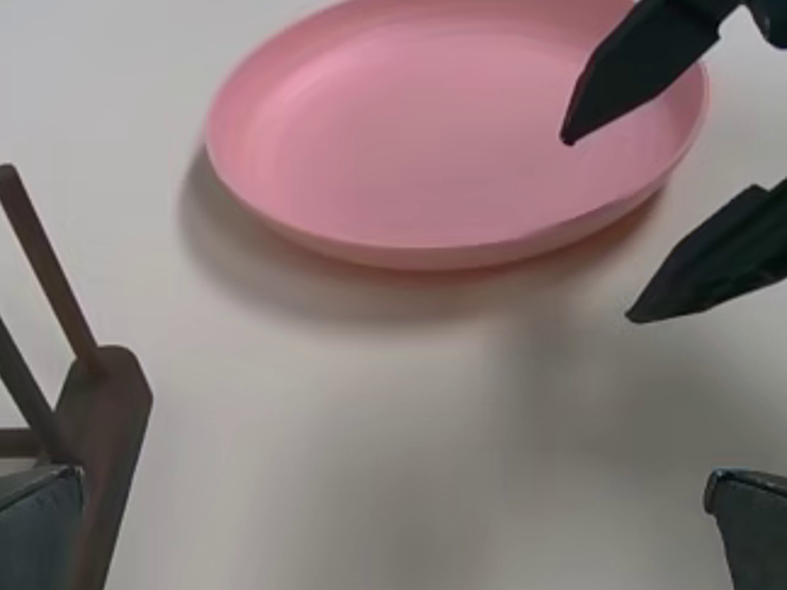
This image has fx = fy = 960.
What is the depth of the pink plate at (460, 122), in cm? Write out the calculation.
True size ≈ 18.2 cm
Edges: (210, 122), (698, 122)
Size in the image = 698 − 210 = 488 px
Depth = focal length × true size / size in the image = 960 × 18.2 / 488 = 35.8 cm
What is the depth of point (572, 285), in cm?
31.2
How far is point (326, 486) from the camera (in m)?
0.275
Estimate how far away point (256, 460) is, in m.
0.285
